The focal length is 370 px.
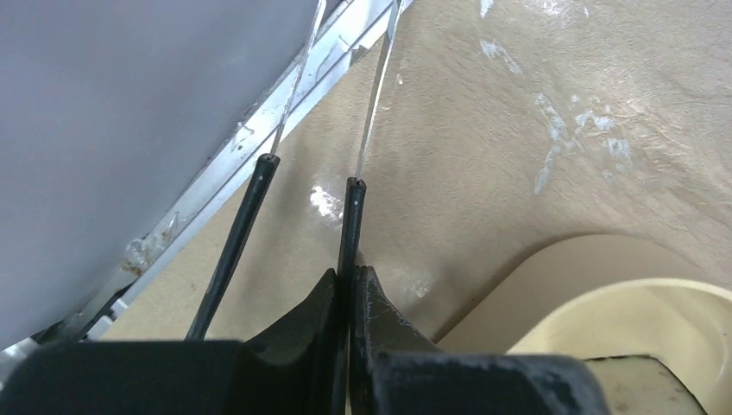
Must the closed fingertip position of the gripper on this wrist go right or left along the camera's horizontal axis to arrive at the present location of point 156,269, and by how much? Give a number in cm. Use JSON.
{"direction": "left", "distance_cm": 10.1}

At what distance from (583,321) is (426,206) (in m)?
0.079

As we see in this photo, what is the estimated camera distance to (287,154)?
150 mm

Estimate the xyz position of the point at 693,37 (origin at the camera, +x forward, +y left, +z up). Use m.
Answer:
(0.115, -0.101, 0.054)

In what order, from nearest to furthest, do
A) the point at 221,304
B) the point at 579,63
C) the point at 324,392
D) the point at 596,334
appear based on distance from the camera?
the point at 324,392, the point at 579,63, the point at 596,334, the point at 221,304

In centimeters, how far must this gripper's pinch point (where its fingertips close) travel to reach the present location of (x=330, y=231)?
2.0

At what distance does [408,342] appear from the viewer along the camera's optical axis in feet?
0.255

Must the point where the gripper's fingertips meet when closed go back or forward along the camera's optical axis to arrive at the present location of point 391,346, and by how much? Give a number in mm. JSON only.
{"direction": "back", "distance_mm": 73}

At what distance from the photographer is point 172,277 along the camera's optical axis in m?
0.181

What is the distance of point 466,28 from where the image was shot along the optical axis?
0.125 metres

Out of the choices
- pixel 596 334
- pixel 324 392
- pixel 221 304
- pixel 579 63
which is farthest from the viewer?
pixel 221 304

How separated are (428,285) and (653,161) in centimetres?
9.3

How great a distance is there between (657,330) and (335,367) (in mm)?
131

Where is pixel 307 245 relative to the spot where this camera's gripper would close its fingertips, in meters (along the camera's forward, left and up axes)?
(0.012, 0.020, 0.009)

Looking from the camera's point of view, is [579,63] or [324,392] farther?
[579,63]

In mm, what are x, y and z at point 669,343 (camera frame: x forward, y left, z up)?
(145, -118, -53)

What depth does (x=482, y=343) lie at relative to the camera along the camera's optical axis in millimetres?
121

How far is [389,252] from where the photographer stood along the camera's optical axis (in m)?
0.155

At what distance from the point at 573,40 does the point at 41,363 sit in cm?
14.7

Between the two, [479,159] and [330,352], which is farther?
[479,159]

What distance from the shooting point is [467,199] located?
5.61 inches

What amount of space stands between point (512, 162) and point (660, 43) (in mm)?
57

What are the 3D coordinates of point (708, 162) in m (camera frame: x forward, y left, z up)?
(0.125, -0.114, 0.016)

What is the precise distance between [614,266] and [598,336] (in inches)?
2.28

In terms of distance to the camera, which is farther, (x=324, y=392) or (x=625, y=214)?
(x=625, y=214)

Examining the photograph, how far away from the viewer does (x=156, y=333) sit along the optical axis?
7.62 inches

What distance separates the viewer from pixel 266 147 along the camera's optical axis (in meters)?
0.152
